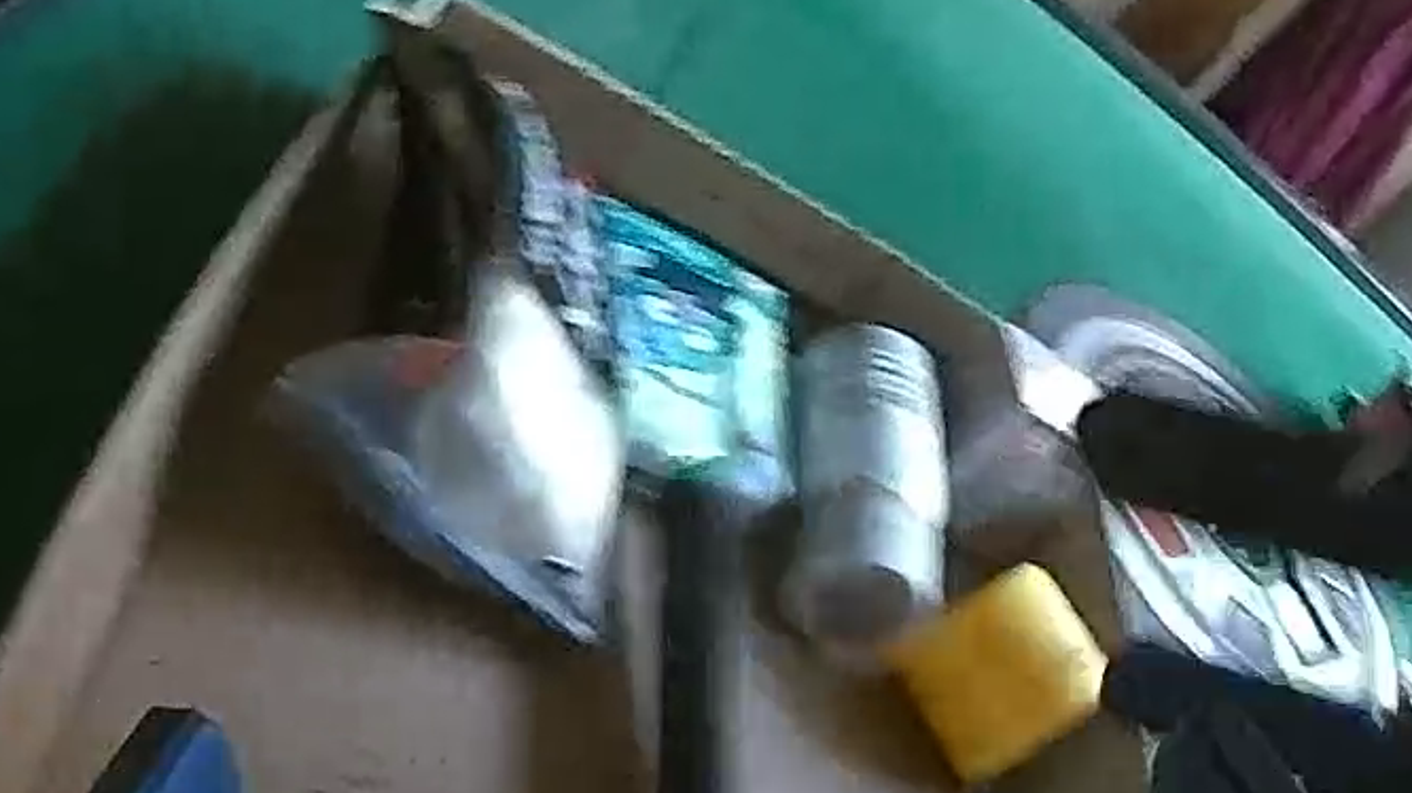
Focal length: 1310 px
To bring the white bag at pixel (492,456) to the sneaker, should the robot move it toward the left or the right side of the image? Answer in JSON. Answer: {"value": "right"}
The white bottle stays where it is. Does the sneaker need to be moved left or right to reach it? Answer in JSON. Answer: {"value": "left"}
Is the yellow jar too wide for the robot's fingers, which open to 21 mm? Answer in JSON. Answer: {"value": true}
Relative to the white bag at pixel (492,456), where is the teal pack at pixel (694,340) along the camera's left/right, up/down and forward/back axes? In mm, please. Use signs: + is left and up and forward. Answer in JSON. Answer: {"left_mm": -33, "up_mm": 20, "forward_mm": 75}
